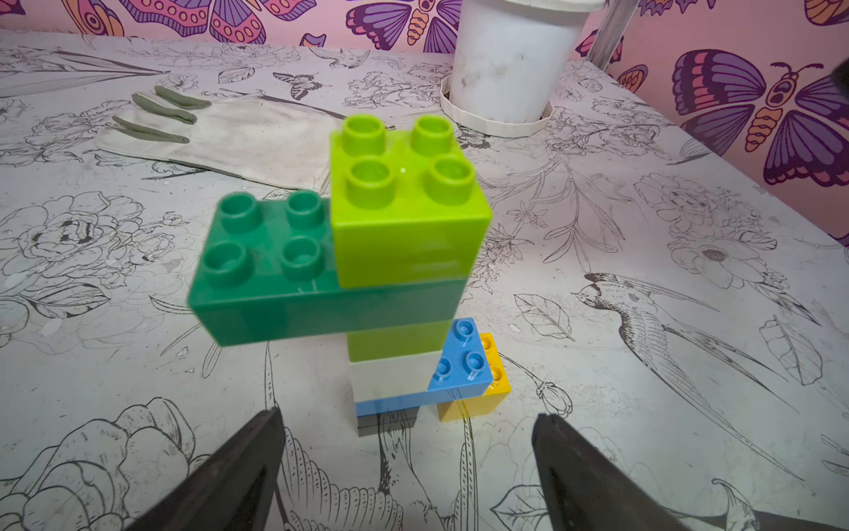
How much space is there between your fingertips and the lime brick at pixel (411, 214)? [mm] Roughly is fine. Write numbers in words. seventy millimetres
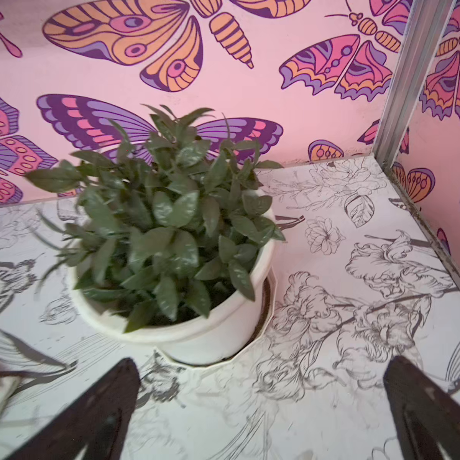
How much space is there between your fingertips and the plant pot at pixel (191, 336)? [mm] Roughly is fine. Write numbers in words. eighty-seven millimetres
